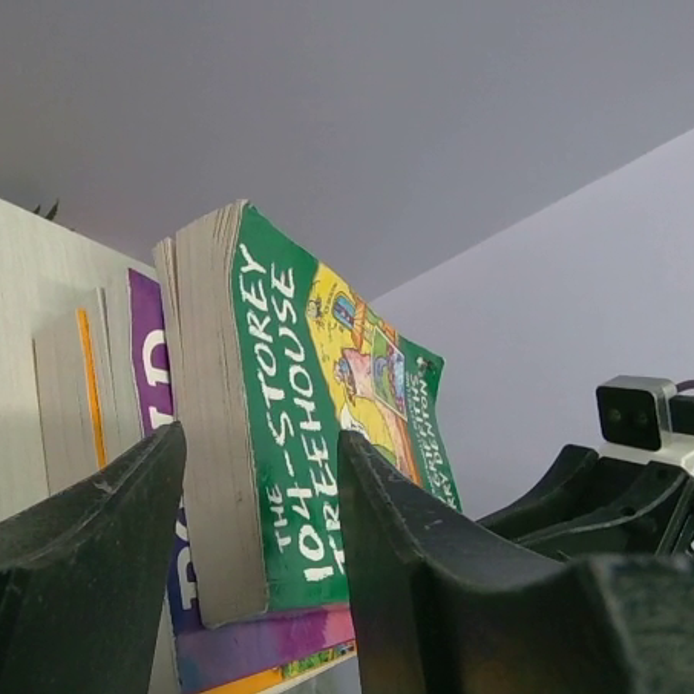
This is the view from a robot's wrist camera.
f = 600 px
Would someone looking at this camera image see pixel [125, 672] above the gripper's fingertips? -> No.
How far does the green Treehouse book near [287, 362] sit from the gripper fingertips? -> Estimated at 47 mm.
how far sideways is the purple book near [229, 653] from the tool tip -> From here, 8 mm left.
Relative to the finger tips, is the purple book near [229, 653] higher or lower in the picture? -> The purple book near [229, 653] is lower in the picture.
